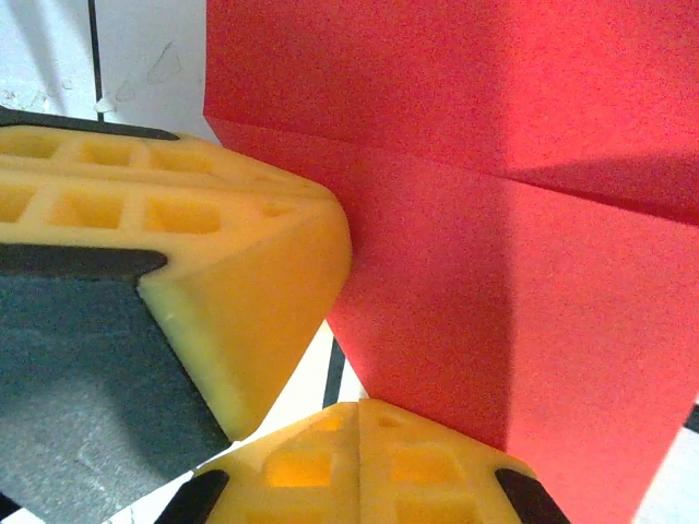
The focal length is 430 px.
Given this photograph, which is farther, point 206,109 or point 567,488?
point 206,109

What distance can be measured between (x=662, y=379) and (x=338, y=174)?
0.194 ft

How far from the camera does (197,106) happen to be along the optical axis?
0.103 meters

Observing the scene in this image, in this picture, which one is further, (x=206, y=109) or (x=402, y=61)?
(x=206, y=109)

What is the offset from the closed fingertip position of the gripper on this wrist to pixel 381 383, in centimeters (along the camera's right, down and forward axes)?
(0.5, -1.1, -0.5)

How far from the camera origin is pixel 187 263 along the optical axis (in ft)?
0.175

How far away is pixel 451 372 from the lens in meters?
0.076

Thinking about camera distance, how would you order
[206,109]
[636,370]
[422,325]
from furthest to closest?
[206,109], [422,325], [636,370]

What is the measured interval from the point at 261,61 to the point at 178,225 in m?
0.040

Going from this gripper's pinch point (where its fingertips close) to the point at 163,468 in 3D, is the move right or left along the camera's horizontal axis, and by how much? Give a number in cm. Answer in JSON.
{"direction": "left", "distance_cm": 3.2}

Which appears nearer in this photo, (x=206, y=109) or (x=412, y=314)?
(x=412, y=314)

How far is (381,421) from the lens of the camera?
0.266ft

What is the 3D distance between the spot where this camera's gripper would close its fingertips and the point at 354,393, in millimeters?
7

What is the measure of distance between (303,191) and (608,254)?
49 millimetres

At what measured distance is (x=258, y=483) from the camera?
2.45 inches

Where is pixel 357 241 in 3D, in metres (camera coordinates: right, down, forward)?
(0.002, -0.005, 0.082)

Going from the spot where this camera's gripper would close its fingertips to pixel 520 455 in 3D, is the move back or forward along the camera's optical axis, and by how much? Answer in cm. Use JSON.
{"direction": "back", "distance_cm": 2.2}

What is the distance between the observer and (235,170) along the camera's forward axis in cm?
7.9

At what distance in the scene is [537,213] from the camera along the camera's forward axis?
2.39 inches

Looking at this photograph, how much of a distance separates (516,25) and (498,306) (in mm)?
40

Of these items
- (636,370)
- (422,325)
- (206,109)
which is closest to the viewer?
(636,370)

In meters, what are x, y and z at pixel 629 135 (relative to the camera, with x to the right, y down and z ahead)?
(0.035, -0.016, 0.054)

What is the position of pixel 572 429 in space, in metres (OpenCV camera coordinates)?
(0.034, 0.024, 0.064)

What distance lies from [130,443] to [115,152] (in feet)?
0.164

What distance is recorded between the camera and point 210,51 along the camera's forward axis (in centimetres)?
9.4

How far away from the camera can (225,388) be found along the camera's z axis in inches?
2.46
